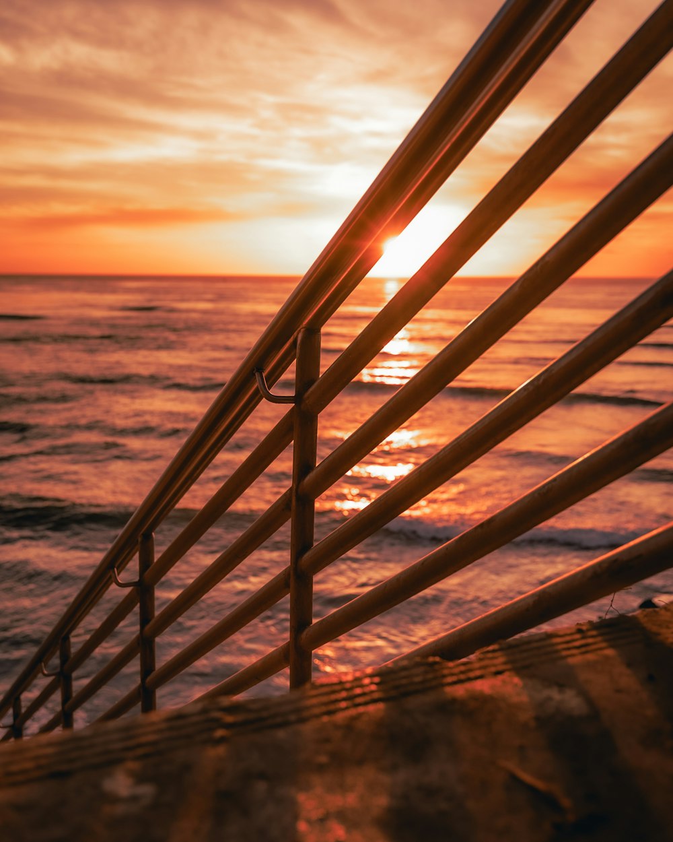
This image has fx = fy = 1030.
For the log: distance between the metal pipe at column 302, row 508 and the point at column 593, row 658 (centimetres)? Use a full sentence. From the metal pipe at column 302, row 508 to the point at column 593, row 658 it is 77 cm.
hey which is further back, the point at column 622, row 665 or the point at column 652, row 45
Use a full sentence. Of the point at column 622, row 665 and the point at column 652, row 45, the more remote from the camera is the point at column 622, row 665.
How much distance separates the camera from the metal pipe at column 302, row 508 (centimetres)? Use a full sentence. The metal pipe at column 302, row 508 appears at a camera distance of 254 cm.
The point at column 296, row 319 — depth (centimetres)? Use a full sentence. The point at column 296, row 319 sits 240 cm from the camera.
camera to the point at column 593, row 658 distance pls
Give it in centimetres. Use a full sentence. Looking through the camera, the point at column 593, row 658 is about 228 cm away.
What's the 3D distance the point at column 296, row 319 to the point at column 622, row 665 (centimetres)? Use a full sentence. Measured in 3D, the distance from the point at column 296, row 319 to the point at column 622, row 665 is 107 cm.
